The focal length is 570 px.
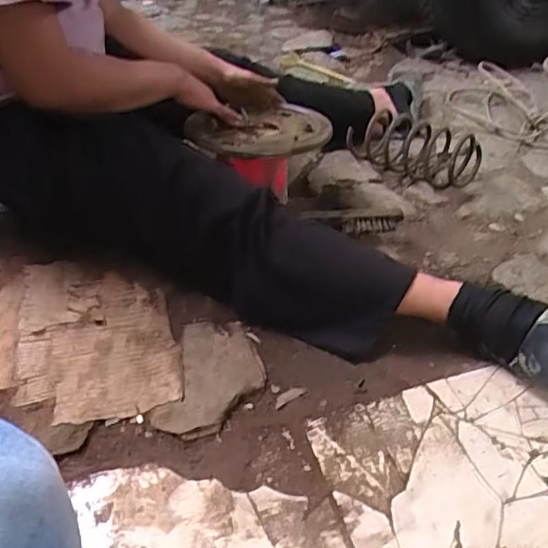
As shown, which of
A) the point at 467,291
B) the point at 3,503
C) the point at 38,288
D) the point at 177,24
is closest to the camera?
the point at 3,503

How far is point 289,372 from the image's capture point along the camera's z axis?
2.987ft

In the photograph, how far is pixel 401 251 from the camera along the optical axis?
1106mm

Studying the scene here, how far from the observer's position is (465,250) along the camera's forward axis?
3.557 feet

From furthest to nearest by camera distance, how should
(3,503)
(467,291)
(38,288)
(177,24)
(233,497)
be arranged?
(177,24)
(38,288)
(467,291)
(233,497)
(3,503)

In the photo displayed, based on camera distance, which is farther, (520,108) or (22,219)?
(520,108)

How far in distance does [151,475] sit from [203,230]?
39.0cm

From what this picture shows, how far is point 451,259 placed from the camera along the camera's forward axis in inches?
41.90

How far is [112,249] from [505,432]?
0.722 meters

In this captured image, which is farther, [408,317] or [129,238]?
[129,238]

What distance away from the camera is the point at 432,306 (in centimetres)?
87.8

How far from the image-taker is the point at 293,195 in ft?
4.374

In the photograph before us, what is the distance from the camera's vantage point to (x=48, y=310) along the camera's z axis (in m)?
0.980

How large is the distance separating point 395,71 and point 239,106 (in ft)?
2.332

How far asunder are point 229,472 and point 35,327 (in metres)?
0.411

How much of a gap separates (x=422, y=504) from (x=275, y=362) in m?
0.310

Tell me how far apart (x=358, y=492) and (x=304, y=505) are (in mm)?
73

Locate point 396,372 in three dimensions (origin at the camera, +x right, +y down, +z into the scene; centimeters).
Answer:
(18.9, 15.3, 88.4)

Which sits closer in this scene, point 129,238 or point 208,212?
point 208,212

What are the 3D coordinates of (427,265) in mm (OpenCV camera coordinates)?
(288, -16, 1073)

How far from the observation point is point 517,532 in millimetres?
686

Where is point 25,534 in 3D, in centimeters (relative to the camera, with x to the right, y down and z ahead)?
(-9.5, 10.0, 21.8)

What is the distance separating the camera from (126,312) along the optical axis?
980 mm
